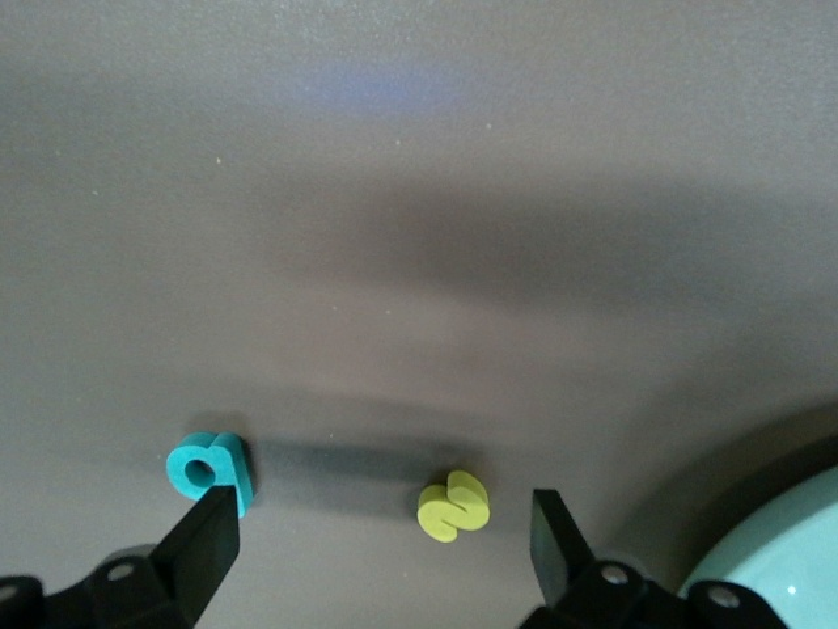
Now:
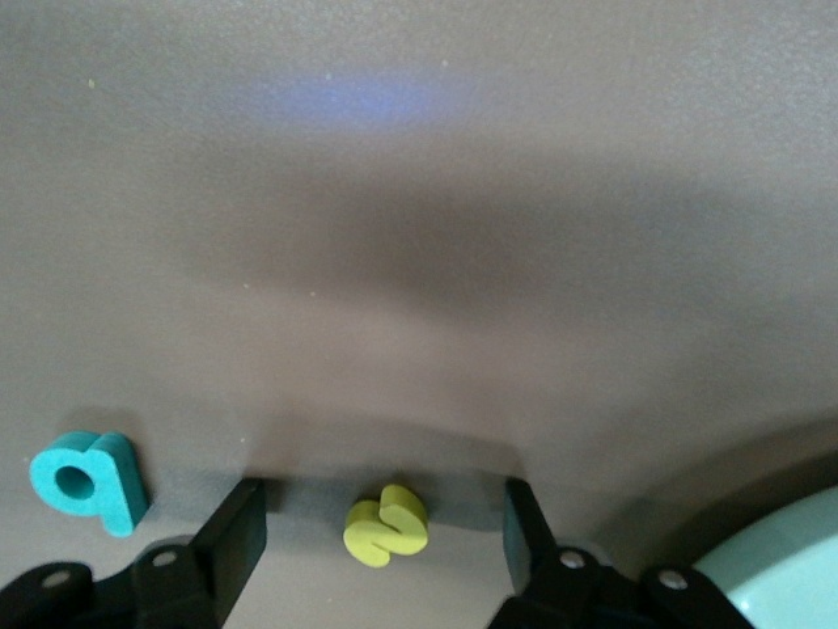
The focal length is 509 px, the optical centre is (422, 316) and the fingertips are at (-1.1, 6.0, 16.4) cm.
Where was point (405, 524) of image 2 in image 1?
[469, 503]
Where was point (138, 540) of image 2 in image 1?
[245, 523]
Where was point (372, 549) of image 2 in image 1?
[442, 526]
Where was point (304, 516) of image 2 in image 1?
[383, 500]
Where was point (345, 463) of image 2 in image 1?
[415, 451]
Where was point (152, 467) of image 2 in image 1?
[258, 460]
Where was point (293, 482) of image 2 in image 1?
[373, 469]
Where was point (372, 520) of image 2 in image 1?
[441, 500]
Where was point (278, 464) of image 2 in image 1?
[360, 454]
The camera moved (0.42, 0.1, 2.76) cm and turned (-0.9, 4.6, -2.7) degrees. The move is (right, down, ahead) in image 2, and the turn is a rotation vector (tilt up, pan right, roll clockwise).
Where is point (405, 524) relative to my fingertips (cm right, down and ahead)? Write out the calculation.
In image 1: (469, 503)
Lens distortion: small
Corrected for the turn = (469, 503) rotated by (0.9, -4.6, 2.7) degrees = (419, 494)
Disparity in y = 494 - 524 = -30 px
Pixels from centre = 494 - 316 = 178 px
Depth = (focal length × move down - pixels from centre × move ahead) / disparity = (509 × 0.1 - 178 × 2.76) / (-30) = (50.9 - 491.28) / (-30) = -440.38 / (-30) = 14.7 cm
Right of the camera = (x - centre x) × depth / focal length = (405 - 422) × 14.7 / 509 = -0.5 cm
Down from the camera = (y - centre y) × depth / focal length = (524 - 316) × 14.7 / 509 = 6.0 cm
Offset = (right, down, depth) - fingertips = (-0.5, 6.0, 14.7) - (-1.1, 6.0, 16.4) = (0.6, 0.0, -1.7) cm
If I closed now, would that point be between the fingertips? yes
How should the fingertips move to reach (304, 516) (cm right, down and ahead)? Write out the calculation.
In image 1: (383, 500)
Lens distortion: small
Corrected for the turn = (383, 500) rotated by (0.9, -4.6, 2.7) degrees = (333, 490)
Disparity in x = 333 - 304 = 29 px
Pixels from centre = 333 - 422 = -89 px
Depth = (focal length × move right - pixels from centre × move ahead) / disparity = (509 × 0.42 - (-89) × 2.76) / 29 = (213.78 - (-245.64)) / 29 = 459.42 / 29 = 15.8 cm
Right of the camera = (x - centre x) × depth / focal length = (304 - 422) × 15.8 / 509 = -3.7 cm
Down from the camera = (y - centre y) × depth / focal length = (516 - 316) × 15.8 / 509 = 6.2 cm
Offset = (right, down, depth) - fingertips = (-3.7, 6.2, 15.8) - (-1.1, 6.0, 16.4) = (-2.6, 0.2, -0.6) cm
If I closed now, would that point be between the fingertips? maybe
